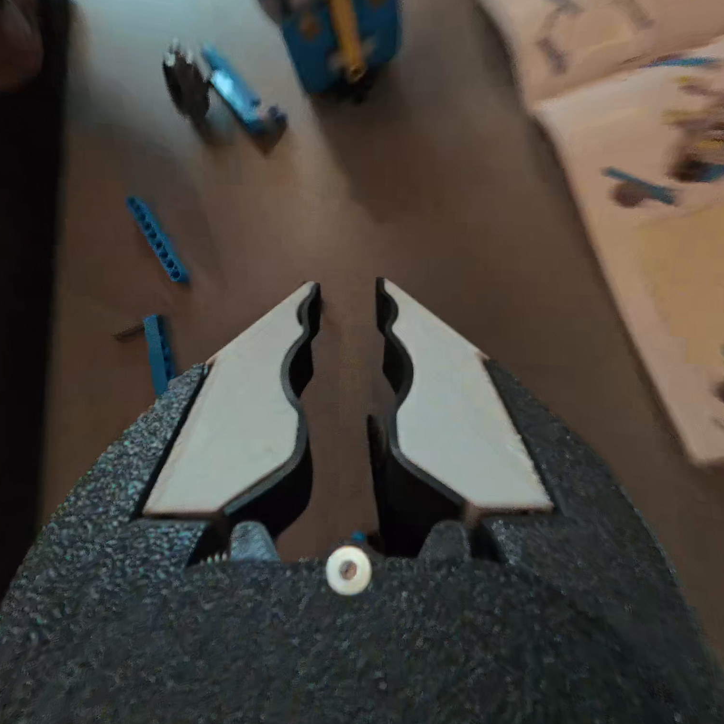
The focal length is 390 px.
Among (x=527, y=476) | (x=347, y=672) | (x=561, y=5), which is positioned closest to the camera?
(x=347, y=672)

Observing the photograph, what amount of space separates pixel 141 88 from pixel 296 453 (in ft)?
1.011

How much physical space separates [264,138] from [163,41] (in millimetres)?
128

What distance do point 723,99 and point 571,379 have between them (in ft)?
0.457

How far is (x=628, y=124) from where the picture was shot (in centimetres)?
16.9

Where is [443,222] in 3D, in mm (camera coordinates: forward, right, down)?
(194, 42, -74)

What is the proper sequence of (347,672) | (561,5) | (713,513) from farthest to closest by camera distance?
(561,5) > (713,513) > (347,672)

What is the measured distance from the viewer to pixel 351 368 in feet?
0.632

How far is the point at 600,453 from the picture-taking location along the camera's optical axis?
16.7 centimetres

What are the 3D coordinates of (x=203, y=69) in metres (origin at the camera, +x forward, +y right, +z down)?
(0.240, -0.108, -0.201)

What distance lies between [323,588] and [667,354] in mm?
175

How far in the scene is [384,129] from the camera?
0.208 m

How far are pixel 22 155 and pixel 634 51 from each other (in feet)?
1.189

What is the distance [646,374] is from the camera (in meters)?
0.168

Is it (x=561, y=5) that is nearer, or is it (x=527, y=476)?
(x=527, y=476)

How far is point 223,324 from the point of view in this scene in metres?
0.209

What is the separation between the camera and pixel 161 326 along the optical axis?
21.2 centimetres

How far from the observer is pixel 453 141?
0.653 feet

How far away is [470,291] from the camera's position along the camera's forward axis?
187mm

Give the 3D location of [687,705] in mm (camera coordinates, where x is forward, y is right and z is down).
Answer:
(48, 36, 38)

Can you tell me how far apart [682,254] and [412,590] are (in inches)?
7.48
